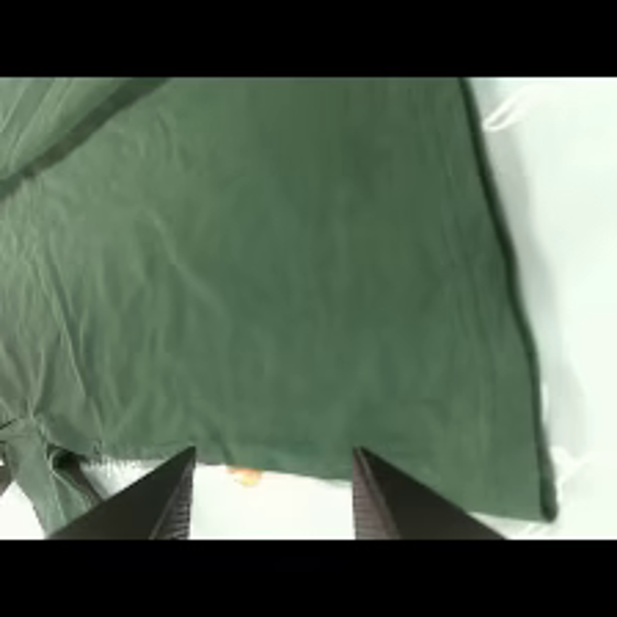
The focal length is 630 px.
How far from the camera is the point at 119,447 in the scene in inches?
18.95

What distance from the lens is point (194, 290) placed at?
362mm

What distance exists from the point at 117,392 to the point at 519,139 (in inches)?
13.21

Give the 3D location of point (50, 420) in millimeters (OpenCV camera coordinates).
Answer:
(-196, 70, 570)

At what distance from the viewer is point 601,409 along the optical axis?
210 mm

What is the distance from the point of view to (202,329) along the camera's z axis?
0.365 metres

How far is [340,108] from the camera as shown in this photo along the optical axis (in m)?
0.257

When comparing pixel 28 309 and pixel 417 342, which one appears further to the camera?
pixel 28 309

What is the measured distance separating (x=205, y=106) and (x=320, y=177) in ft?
0.274

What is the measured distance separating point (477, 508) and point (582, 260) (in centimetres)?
10.8

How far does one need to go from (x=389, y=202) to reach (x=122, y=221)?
0.206 metres

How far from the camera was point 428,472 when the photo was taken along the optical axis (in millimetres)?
270

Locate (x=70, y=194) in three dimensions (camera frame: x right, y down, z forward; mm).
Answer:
(-138, -104, 442)

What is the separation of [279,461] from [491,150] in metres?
0.195

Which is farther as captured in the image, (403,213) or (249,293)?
(249,293)

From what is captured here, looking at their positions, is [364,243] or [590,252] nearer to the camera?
[590,252]

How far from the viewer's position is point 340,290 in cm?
28.1

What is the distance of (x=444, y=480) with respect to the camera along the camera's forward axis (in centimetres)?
26.5

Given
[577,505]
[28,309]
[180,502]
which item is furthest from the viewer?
[28,309]

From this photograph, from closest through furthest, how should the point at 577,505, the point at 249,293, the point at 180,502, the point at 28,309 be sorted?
1. the point at 180,502
2. the point at 577,505
3. the point at 249,293
4. the point at 28,309

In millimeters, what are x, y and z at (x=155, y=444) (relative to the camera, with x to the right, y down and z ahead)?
(-78, 71, 439)

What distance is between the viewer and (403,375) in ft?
0.878

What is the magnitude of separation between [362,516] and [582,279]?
4.15 inches
